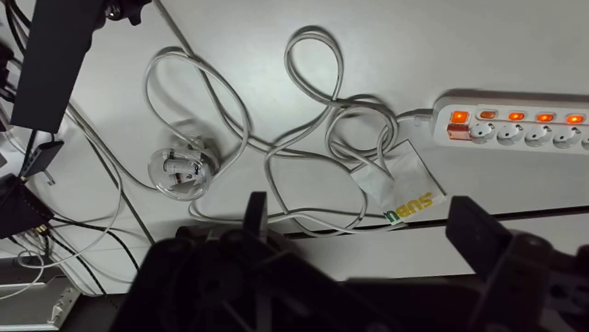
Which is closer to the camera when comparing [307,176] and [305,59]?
[305,59]

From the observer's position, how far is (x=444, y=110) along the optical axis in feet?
1.754

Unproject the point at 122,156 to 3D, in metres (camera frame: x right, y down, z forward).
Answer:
(-0.367, -0.024, 0.714)

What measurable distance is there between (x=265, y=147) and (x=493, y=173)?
0.432m

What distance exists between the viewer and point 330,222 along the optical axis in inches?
29.49

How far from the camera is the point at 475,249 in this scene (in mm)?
138

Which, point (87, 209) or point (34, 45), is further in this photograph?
point (87, 209)

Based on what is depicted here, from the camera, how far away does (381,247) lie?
30.38 inches

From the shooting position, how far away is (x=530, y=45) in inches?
19.87

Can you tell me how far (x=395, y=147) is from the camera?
2.031 ft

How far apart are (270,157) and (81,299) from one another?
851mm

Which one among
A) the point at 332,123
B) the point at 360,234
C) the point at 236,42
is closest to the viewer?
the point at 236,42

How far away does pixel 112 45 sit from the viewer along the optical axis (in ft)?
1.914

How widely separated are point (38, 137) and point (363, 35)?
687mm

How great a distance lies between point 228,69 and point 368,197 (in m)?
0.369

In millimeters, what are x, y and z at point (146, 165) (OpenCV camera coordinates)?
(-320, -4, 721)

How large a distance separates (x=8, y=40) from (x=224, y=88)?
38.9 cm

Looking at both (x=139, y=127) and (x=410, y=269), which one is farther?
(x=410, y=269)

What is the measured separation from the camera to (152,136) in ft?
2.221

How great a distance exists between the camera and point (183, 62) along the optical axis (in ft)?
1.923

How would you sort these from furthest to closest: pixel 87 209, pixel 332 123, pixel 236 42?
pixel 87 209 > pixel 332 123 > pixel 236 42

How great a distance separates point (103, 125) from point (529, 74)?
767mm

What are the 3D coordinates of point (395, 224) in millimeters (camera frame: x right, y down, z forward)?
(207, 118, 704)
